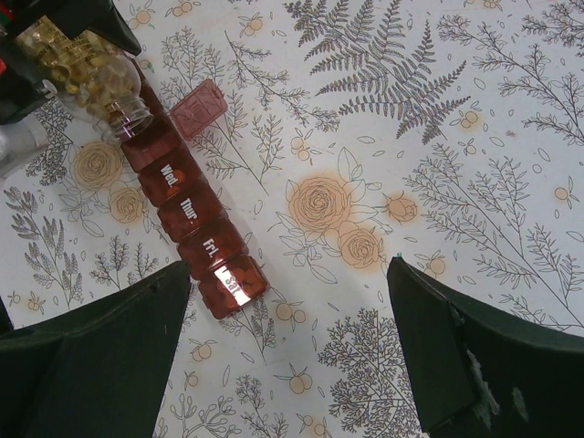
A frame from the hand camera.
What's the camera's distance to the spot at column 324, row 301? About 9.4 inches
How far away does the spot at column 28, row 237 sit from the point where this was shot? About 10.5 inches
How far into the scene is the spot at column 328, row 296, counting from the camera? About 9.5 inches
Who's farther from the camera here, the spot at column 450, row 155 or the spot at column 99, row 48? The spot at column 450, row 155
the camera and the spot at column 166, row 191 less than 21 inches apart? (yes/no) Yes
Work out how far the spot at column 423, row 185 is from the camera's viewpoint. About 9.7 inches
Report the point-to-point distance between the spot at column 324, row 301 and the spot at column 99, row 48. About 8.3 inches
